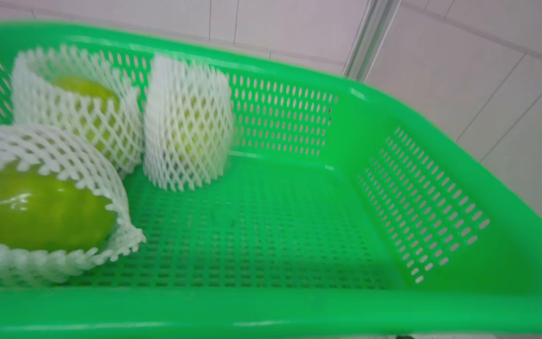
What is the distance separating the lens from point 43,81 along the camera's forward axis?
0.16 m

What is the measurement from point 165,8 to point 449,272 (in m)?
0.43

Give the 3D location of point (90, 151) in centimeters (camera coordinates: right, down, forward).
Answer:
(-10.4, -0.9, 14.7)

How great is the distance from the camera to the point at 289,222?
0.23 meters

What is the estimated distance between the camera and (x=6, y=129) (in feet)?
0.42

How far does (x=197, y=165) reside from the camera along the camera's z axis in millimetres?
225

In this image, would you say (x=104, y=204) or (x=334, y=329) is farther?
(x=104, y=204)

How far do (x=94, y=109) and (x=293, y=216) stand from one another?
0.567 ft

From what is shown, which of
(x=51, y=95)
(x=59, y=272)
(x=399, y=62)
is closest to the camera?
(x=59, y=272)

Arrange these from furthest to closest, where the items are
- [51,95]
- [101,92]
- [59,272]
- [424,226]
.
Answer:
1. [424,226]
2. [101,92]
3. [51,95]
4. [59,272]

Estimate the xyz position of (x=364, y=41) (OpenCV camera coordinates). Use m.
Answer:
(0.126, -0.157, 0.362)

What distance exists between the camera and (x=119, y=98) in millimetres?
189

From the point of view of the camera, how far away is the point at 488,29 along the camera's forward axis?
24.8cm

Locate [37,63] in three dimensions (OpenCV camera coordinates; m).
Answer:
(-0.155, -0.065, 0.176)

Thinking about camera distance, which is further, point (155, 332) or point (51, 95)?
point (51, 95)

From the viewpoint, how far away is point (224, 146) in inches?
9.50

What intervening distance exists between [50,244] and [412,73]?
36.0 centimetres

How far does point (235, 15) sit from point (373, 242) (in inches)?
13.73

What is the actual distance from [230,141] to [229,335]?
187 millimetres

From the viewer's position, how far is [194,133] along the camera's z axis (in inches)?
8.34

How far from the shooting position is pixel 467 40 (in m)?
0.26

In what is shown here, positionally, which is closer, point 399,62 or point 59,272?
point 59,272

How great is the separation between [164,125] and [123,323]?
0.16 metres
